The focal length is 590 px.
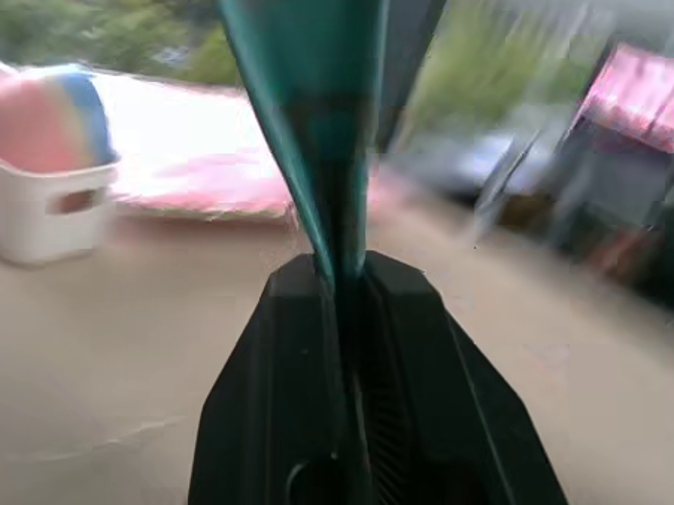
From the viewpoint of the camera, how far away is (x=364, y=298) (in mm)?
81

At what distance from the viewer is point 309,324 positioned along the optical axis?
7.2cm

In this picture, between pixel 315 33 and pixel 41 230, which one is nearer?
pixel 315 33

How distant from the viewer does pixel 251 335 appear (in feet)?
0.235

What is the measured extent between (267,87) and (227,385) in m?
0.042

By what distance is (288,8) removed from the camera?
0.082 meters

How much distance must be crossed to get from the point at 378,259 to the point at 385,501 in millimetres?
32

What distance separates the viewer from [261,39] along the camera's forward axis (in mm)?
82

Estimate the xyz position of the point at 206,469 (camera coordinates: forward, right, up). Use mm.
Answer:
(60, -13, -22)

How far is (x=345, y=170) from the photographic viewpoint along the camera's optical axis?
8.3cm

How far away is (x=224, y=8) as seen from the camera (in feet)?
0.270

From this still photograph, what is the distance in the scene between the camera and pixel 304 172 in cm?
8.3

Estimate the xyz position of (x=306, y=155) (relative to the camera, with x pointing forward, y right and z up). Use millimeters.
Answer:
(83, -4, 14)

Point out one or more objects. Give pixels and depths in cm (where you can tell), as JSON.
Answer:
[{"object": "white holder", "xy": [2, 158]}, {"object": "thin book", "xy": [304, 48], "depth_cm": 8.2}]

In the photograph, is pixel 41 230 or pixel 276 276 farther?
pixel 41 230

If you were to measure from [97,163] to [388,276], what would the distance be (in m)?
0.358

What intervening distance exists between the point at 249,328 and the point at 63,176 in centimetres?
33.8

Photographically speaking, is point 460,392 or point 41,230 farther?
point 41,230
